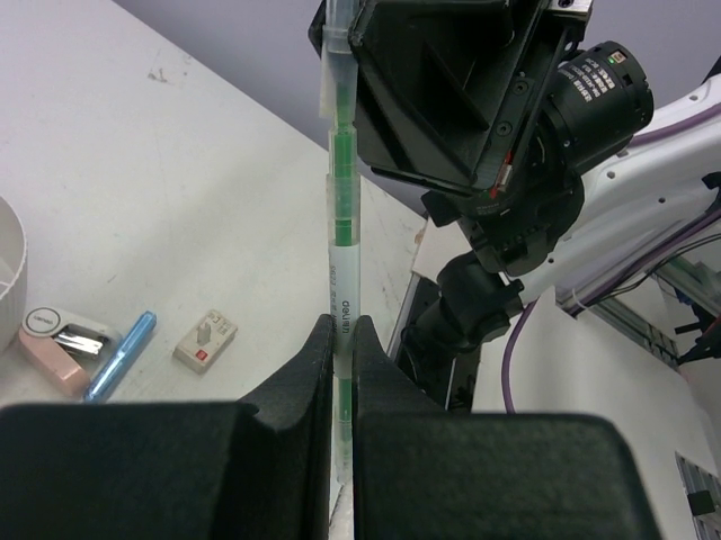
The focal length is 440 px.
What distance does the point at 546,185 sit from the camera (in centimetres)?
28.4

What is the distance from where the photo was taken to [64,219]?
1.332 feet

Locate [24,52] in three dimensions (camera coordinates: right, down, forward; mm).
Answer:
(-398, -257, 505)

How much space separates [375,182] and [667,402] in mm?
649

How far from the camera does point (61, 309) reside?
331mm

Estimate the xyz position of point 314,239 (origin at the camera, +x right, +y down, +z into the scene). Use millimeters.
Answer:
(-67, -44, 564)

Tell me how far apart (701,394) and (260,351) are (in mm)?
968

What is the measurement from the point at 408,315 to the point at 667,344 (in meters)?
0.70

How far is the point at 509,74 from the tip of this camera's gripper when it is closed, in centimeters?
12.0

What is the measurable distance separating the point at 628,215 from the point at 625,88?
7.22 inches

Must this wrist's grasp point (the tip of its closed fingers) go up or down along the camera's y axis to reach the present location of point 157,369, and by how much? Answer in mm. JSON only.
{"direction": "down", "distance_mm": 57}

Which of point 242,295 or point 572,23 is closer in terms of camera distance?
point 572,23

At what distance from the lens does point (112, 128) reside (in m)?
0.50

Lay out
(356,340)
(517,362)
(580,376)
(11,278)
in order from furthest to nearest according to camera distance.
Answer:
(580,376) > (517,362) > (11,278) > (356,340)

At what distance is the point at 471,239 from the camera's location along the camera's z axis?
12.84 inches

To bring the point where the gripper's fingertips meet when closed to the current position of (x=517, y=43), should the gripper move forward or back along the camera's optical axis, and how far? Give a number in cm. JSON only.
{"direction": "forward", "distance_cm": 2.0}

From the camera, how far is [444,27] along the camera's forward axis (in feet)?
0.47

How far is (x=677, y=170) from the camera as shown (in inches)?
12.85

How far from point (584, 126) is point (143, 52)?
62.3 cm

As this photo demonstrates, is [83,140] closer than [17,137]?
No

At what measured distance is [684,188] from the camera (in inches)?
14.60

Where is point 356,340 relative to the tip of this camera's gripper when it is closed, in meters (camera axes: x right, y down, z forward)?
(0.005, -0.006, -0.028)

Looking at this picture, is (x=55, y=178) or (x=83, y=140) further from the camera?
(x=83, y=140)

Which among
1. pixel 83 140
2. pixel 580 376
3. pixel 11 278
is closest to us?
pixel 11 278

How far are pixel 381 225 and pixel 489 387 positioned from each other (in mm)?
272

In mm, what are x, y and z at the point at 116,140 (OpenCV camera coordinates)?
(-286, -152, 496)

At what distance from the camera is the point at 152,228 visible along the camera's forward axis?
449mm
